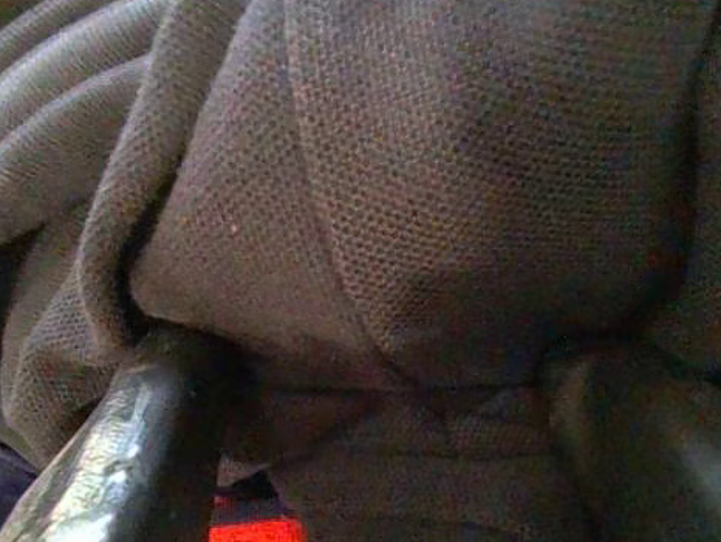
- What's the 3D distance pixel [477, 494] to pixel [321, 110] (mm)?
- about 60 mm
- Let me know the depth of pixel [500, 143]. Give it in mm.
- about 63 mm
- Less than 100 mm from the camera: is that where pixel [304, 163] is? Return a boolean.
- true
- I need to know which of pixel [477, 494] and pixel [321, 110] is farther from the camera.
- pixel [477, 494]
- Estimate the distance that separates pixel [304, 163] and pixel [633, 519]. Give it in mm.
- about 57 mm
- how far is pixel [410, 256] from pixel [500, 143] in real life
Give it in mm.
- about 14 mm
- Depth estimate for pixel [50, 254], please. Give it in mm.
- about 94 mm
- Give the depth of pixel [410, 256] relative to the camera. Give it in mm.
- about 67 mm
